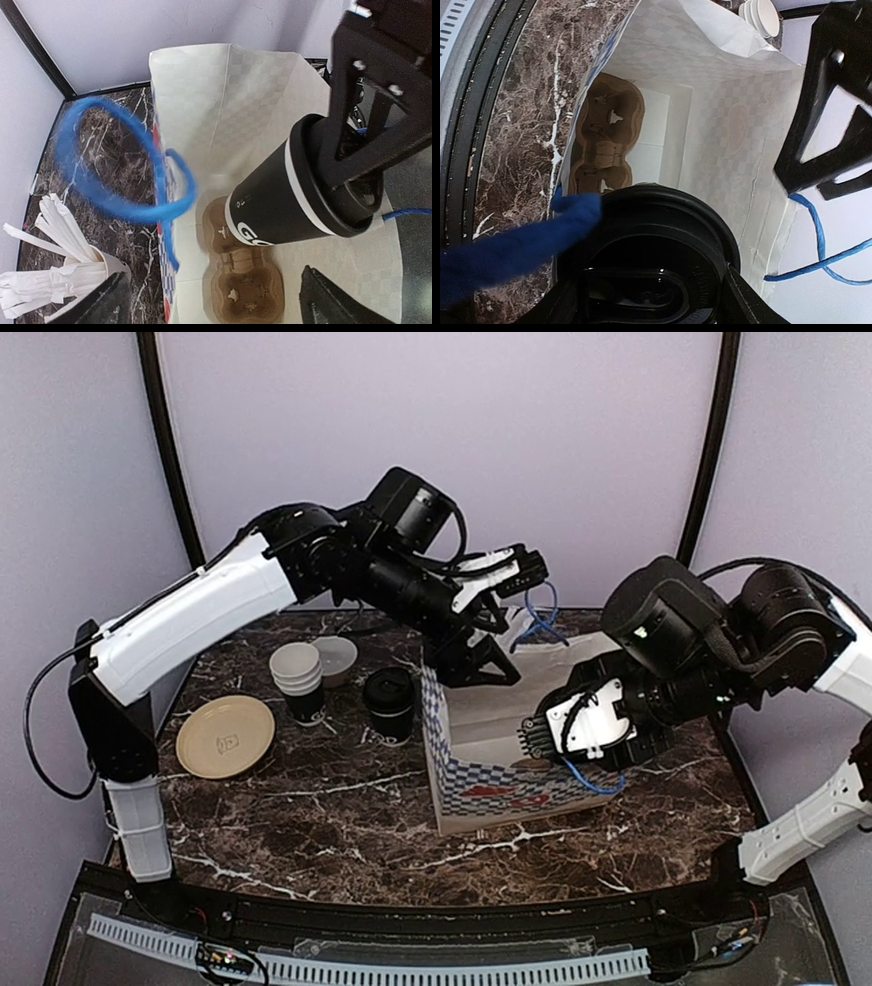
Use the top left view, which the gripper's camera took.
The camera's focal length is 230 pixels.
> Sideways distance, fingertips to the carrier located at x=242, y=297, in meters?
Right: 0.049 meters
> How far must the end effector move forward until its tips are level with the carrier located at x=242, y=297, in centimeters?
15.0 centimeters
